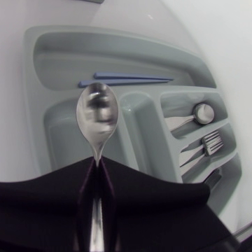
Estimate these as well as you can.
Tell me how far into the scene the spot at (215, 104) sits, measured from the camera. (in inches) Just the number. 12.1
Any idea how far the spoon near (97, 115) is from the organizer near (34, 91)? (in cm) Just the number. 5.6
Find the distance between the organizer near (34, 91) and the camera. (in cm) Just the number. 10.4
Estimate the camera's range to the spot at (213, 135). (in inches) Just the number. 11.6
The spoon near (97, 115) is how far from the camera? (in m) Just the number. 0.095
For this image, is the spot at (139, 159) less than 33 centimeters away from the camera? yes
